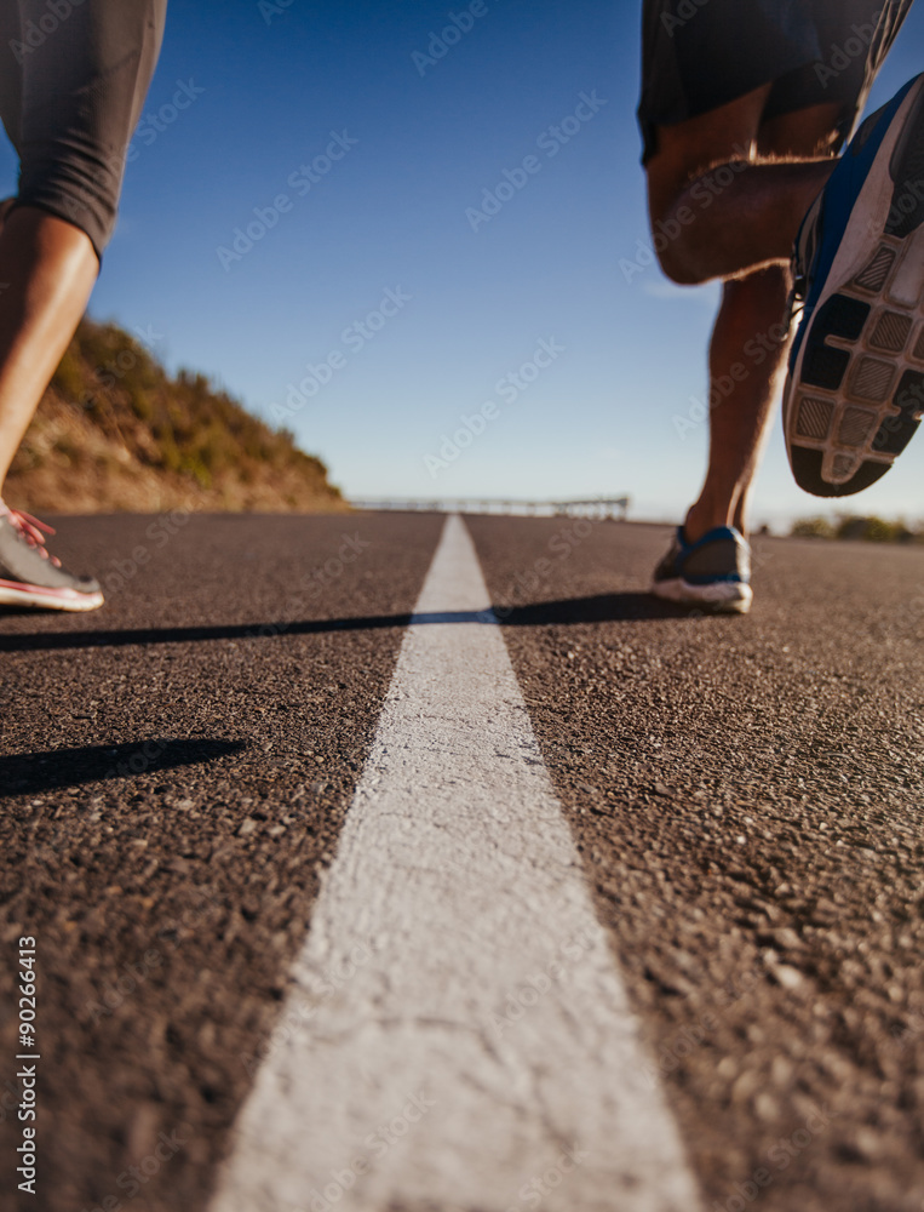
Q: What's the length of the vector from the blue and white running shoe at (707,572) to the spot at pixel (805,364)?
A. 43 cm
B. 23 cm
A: A
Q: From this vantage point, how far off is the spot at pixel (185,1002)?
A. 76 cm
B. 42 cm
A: B
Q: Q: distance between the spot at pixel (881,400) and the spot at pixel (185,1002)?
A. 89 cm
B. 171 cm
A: A
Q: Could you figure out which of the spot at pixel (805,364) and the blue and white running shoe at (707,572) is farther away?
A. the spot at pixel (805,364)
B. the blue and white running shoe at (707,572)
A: B
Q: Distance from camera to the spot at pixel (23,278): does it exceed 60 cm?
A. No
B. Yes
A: B
